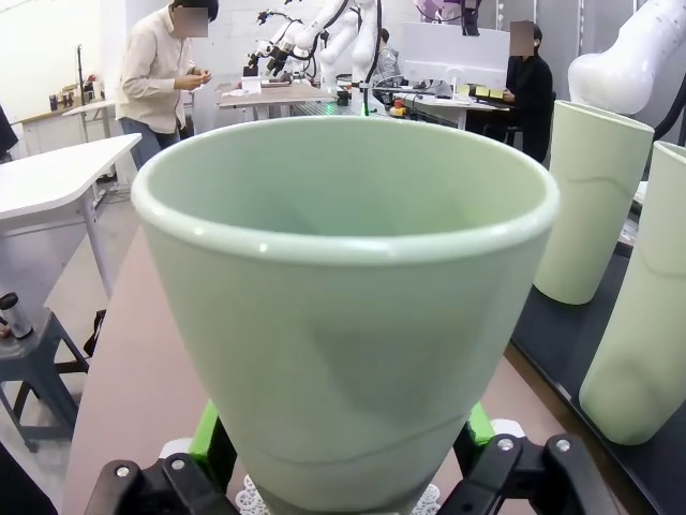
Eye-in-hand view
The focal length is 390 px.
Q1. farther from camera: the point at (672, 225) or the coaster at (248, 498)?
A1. the coaster at (248, 498)

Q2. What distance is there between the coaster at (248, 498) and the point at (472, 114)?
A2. 2.45 meters

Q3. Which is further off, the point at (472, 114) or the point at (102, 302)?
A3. the point at (472, 114)

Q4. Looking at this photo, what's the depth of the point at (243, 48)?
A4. 4.14 meters

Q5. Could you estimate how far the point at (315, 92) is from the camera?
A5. 1.95 meters

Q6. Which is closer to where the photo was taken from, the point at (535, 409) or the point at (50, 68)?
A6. the point at (535, 409)

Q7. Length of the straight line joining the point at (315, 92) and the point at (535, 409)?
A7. 2.03 meters

